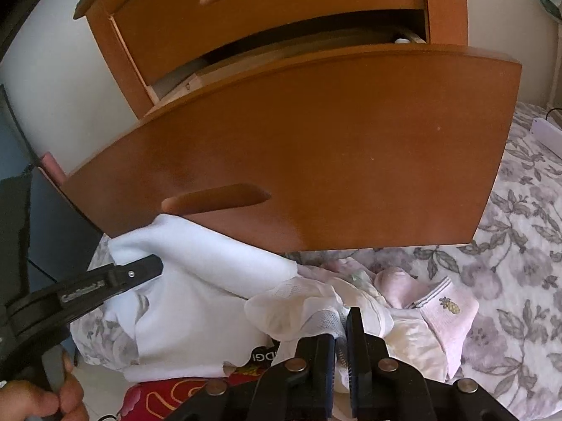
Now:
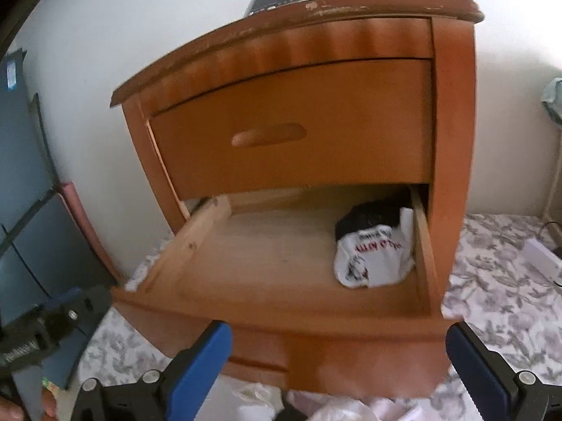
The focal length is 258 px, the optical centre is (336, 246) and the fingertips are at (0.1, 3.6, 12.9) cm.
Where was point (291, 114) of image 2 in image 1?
out of view
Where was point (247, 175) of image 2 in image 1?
[217, 31]
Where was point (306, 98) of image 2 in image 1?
out of view
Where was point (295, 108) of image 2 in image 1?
out of view
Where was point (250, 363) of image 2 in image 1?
[213, 202]
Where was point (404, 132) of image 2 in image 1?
out of view
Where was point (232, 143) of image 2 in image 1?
[200, 3]
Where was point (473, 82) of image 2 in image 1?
out of view
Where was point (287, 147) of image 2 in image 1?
out of view
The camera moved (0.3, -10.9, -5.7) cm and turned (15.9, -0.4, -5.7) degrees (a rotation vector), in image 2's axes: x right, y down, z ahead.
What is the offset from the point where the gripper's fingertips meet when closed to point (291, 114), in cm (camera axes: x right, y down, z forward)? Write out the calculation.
Match in image 1: out of view, so can't triangulate
Estimated depth ≈ 26.1 cm
Right of the camera ≈ -5.0 cm
Down from the camera ≈ -14.9 cm
From the fingertips = (right, down, depth) − fingertips = (-5.0, -14.9, 26.1) − (0.1, 3.6, 12.9) = (-5.1, -18.5, 13.2) cm
Is that point where the fingertips would close? no
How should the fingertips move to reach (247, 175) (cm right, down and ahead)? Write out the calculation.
Match in image 1: (217, 31)
Lens distortion: too large to triangulate
Estimated depth ≈ 32.1 cm
Right of the camera ≈ -12.0 cm
Down from the camera ≈ -9.5 cm
From the fingertips = (right, down, depth) − fingertips = (-12.0, -9.5, 32.1) − (0.1, 3.6, 12.9) = (-12.1, -13.1, 19.2) cm
Is that point where the fingertips would close? no
